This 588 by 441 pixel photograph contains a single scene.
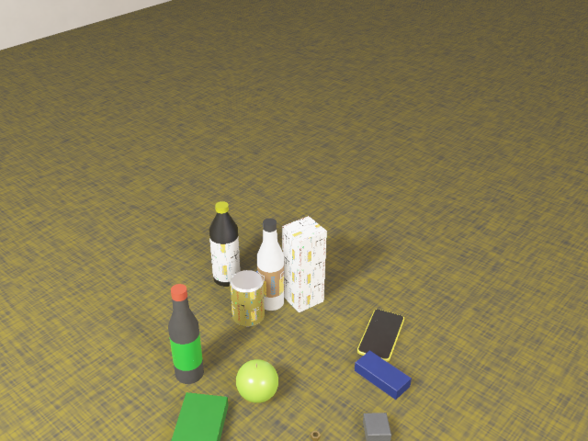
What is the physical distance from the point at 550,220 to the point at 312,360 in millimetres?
852

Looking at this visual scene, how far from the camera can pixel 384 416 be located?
46.84 inches

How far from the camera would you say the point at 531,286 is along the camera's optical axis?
1.544 m

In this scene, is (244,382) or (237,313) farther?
(237,313)

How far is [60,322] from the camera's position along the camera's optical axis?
1.418 m

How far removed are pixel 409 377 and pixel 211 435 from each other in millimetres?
409

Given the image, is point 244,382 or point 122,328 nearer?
point 244,382

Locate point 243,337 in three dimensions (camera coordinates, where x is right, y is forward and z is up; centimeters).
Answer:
(-11.4, 138.8, -26.0)

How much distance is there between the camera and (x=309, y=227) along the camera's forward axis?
1.380 metres

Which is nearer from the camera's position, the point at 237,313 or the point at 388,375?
the point at 388,375

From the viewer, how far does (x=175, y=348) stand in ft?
4.016

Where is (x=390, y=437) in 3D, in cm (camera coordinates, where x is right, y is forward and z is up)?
(17.7, 116.3, -39.9)

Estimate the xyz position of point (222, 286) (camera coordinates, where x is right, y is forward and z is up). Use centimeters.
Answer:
(-17.5, 153.0, -16.1)

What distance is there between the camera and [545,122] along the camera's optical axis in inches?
89.47

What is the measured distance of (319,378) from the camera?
129.8cm

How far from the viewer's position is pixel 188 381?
4.179 feet

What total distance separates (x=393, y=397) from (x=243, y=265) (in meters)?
0.525

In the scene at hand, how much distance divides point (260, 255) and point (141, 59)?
5.736 ft

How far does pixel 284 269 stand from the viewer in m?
1.448

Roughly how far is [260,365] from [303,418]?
0.131 meters

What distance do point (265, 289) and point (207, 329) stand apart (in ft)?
0.519
